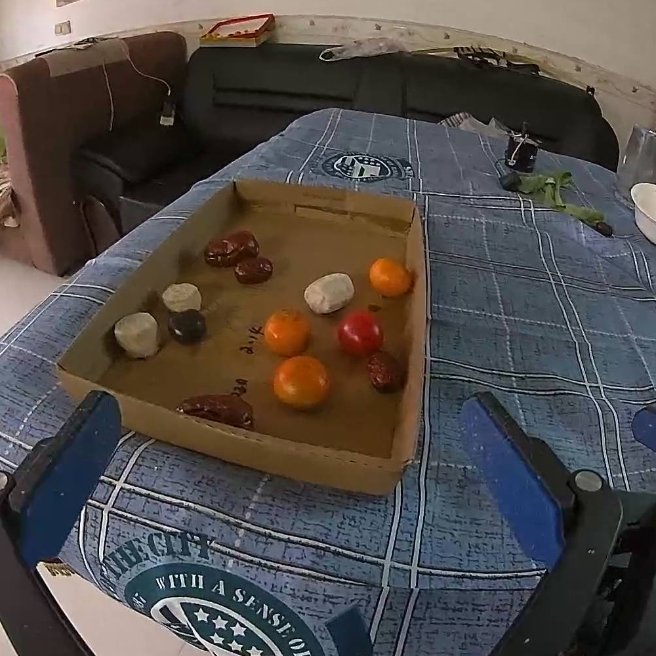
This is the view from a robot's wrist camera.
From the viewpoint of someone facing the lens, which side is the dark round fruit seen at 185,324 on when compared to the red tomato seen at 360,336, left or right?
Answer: Right
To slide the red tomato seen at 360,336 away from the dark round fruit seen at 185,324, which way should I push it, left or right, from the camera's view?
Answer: Right
